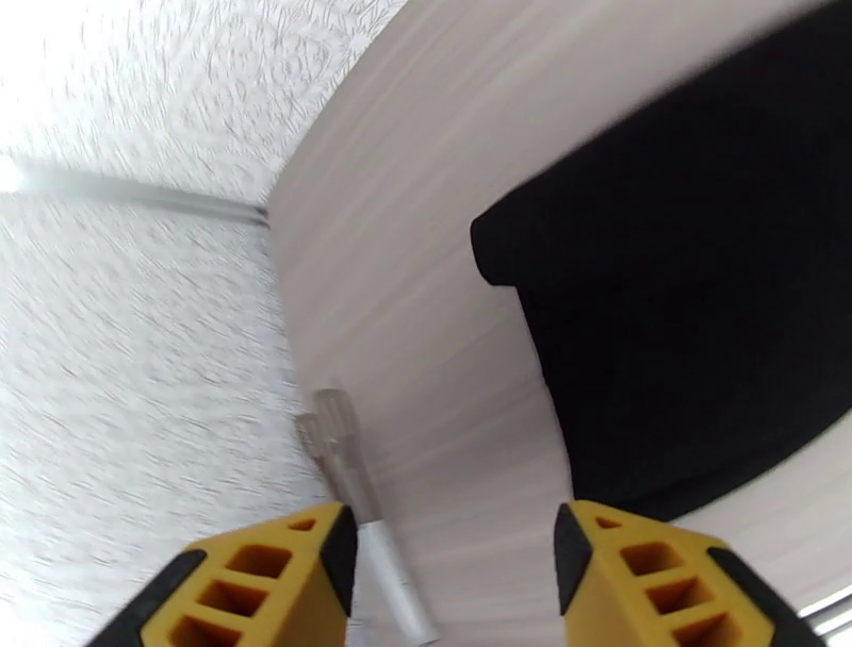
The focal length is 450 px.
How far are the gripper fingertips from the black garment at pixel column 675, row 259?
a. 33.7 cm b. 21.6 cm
b. 21.6 cm
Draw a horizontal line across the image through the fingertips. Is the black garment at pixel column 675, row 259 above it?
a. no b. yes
b. yes
